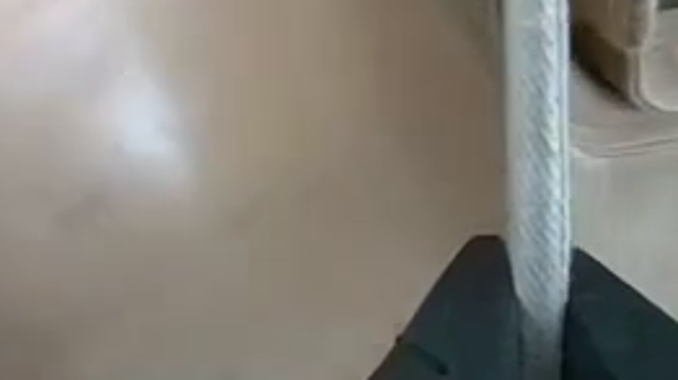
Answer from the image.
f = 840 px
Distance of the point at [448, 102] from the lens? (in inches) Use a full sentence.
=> From the lens, the point at [448, 102] is about 6.4 inches away.
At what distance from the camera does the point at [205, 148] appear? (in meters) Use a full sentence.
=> The point at [205, 148] lies at roughly 0.145 meters from the camera.
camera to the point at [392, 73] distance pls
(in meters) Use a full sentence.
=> The z-distance from the camera to the point at [392, 73] is 0.158 meters.
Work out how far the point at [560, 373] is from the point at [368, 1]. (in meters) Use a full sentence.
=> In the real scene, the point at [560, 373] and the point at [368, 1] are separated by 0.089 meters, point to point.
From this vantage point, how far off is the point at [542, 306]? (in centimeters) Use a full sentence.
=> The point at [542, 306] sits 8.7 centimeters from the camera.
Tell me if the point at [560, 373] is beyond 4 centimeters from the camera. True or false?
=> True
